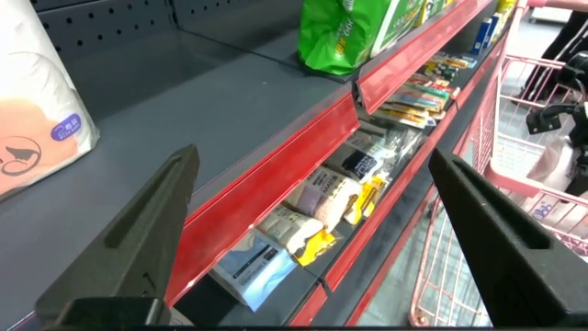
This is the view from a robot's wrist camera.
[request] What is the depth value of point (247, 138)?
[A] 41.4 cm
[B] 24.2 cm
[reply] B
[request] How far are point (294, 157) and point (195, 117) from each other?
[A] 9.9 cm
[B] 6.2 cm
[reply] A
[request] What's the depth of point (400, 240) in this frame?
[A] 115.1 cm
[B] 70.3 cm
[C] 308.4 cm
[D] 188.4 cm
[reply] A
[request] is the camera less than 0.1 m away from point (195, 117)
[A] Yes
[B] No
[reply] B
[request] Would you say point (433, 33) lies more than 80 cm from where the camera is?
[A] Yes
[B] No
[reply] B
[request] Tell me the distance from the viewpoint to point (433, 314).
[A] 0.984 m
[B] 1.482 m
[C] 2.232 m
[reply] A
